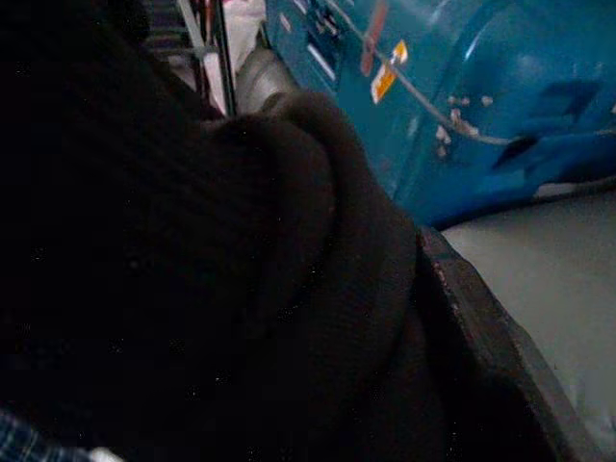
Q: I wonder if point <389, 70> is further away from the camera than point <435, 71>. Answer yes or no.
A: yes
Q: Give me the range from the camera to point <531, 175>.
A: Around 34.2 cm.
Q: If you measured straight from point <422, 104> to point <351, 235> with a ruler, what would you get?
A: roughly 29.4 cm
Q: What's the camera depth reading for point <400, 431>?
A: Roughly 5.7 cm.
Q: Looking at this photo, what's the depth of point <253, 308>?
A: Around 5.5 cm.
